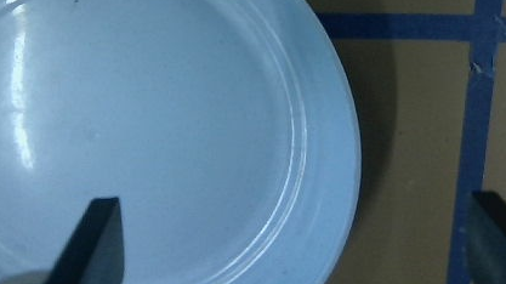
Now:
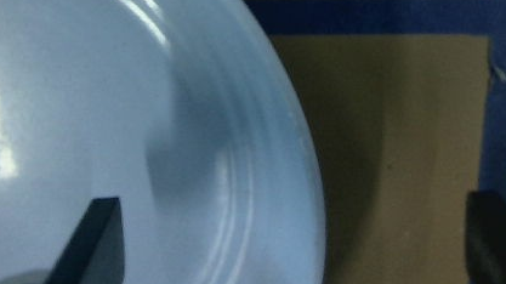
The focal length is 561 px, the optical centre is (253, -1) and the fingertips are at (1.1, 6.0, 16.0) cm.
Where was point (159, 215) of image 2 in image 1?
[236, 163]
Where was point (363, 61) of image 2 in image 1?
[384, 57]
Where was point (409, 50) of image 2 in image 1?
[415, 50]
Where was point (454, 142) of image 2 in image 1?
[445, 115]
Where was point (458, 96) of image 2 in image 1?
[448, 83]
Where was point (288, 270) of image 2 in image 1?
[331, 200]
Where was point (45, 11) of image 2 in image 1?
[168, 18]
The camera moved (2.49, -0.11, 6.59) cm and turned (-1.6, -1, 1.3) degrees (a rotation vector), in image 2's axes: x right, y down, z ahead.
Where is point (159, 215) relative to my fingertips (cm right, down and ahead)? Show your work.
Same point in image 1: (236, 163)
Lens distortion: small
Without the rotation = (236, 163) rotated by (1.6, 1, -1.3) degrees = (249, 146)
Shift in x = 249 - 159 = 90 px
Pixels from centre = 249 - 253 = -4 px
Depth = (focal length * move right - pixels from centre * move ahead) / shift = (561 * 2.49 - (-4) * 6.59) / 90 = (1396.89 - (-26.36)) / 90 = 1423.25 / 90 = 15.8 cm
Right of the camera = (x - centre x) * depth / focal length = (159 - 253) * 15.8 / 561 = -2.6 cm
Down from the camera = (y - centre y) * depth / focal length = (215 - (-1)) * 15.8 / 561 = 6.1 cm
Offset = (right, down, depth) - fingertips = (-2.6, 6.1, 15.8) - (1.1, 6.0, 16.0) = (-3.7, 0.1, -0.2) cm
Between the fingers? maybe
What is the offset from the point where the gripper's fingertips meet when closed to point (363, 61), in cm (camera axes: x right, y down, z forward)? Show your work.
Same point in image 1: (384, 57)
Lens distortion: small
Without the rotation = (384, 57) rotated by (1.6, 1, -1.3) degrees = (395, 38)
Shift in x = 395 - 363 = 32 px
Pixels from centre = 395 - 253 = 142 px
Depth = (focal length * move right - pixels from centre * move ahead) / shift = (561 * 2.49 - 142 * 6.59) / 32 = (1396.89 - 935.78) / 32 = 461.11 / 32 = 14.4 cm
Right of the camera = (x - centre x) * depth / focal length = (363 - 253) * 14.4 / 561 = 2.8 cm
Down from the camera = (y - centre y) * depth / focal length = (61 - (-1)) * 14.4 / 561 = 1.6 cm
Offset = (right, down, depth) - fingertips = (2.8, 1.6, 14.4) - (1.1, 6.0, 16.0) = (1.7, -4.4, -1.6) cm
Between the fingers? no
